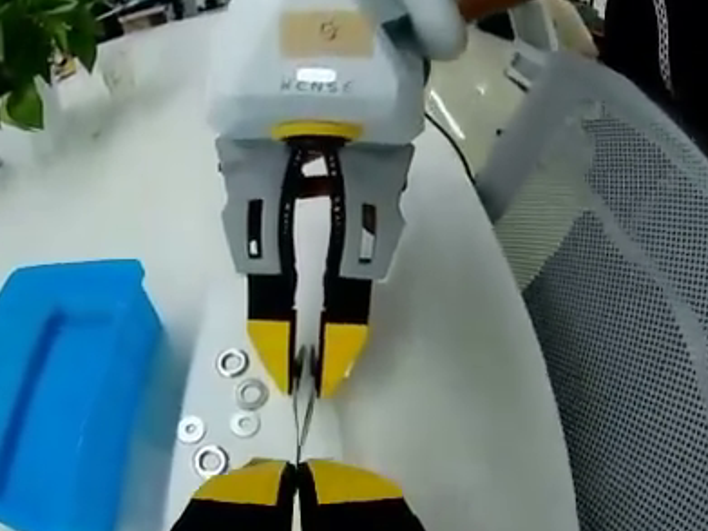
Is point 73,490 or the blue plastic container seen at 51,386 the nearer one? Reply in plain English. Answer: Point 73,490 is closer.
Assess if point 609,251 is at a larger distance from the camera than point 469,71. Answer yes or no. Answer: No
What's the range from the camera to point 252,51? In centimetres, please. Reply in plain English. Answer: It's about 9.0 cm away.
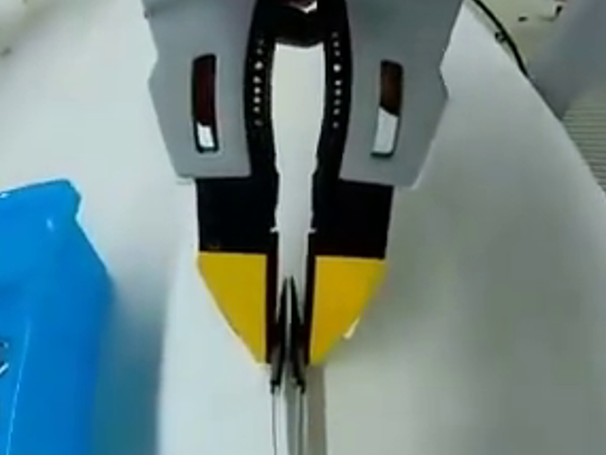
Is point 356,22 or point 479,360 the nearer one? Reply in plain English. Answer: Point 356,22 is closer.
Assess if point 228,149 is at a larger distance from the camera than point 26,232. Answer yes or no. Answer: No
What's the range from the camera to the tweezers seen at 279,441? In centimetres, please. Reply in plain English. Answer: It's about 13.9 cm away.
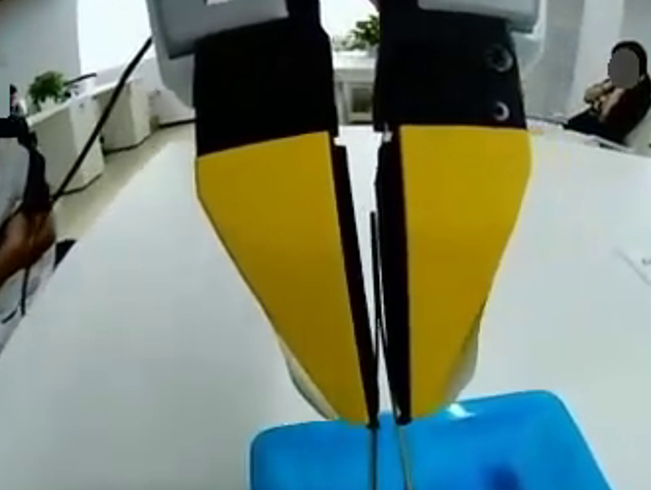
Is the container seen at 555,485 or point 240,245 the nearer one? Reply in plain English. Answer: Point 240,245 is closer.
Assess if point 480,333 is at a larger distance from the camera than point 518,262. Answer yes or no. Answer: No
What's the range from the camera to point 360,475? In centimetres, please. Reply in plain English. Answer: It's about 15.0 cm away.
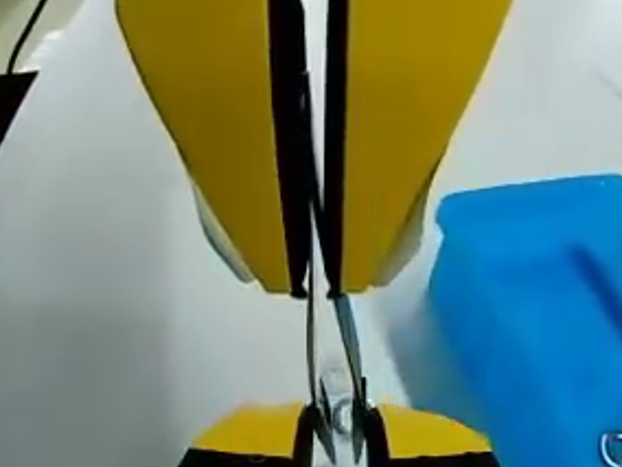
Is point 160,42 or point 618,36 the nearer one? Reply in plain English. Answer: Point 160,42 is closer.
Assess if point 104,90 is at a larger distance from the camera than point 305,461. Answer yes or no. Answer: Yes
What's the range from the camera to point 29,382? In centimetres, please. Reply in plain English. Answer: It's about 17.0 cm away.
